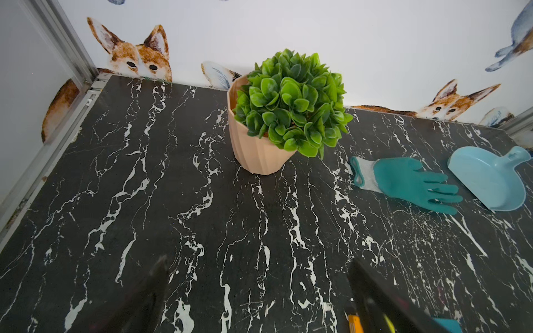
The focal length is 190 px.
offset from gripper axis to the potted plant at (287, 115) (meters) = right by 0.030, then up by 0.039
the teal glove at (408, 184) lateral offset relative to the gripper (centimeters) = right by 28.9
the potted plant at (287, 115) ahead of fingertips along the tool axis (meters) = 0.146
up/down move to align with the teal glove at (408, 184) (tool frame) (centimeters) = down by 11.2
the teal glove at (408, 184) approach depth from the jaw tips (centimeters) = 24.5
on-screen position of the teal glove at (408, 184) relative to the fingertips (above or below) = above
